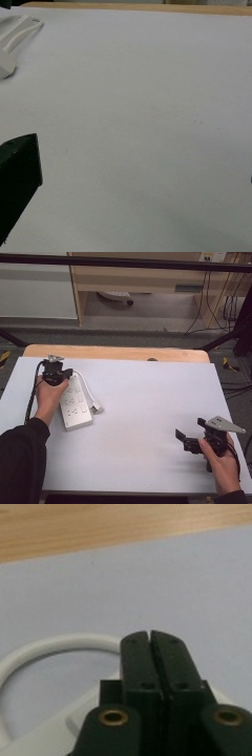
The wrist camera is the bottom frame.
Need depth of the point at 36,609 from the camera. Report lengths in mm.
183 mm.

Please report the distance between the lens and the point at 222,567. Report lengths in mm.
219 mm.

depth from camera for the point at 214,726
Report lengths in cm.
6.8 cm.

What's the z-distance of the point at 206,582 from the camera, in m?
0.210 m.

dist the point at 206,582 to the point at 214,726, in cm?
15.2 cm.

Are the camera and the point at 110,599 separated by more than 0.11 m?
Yep.

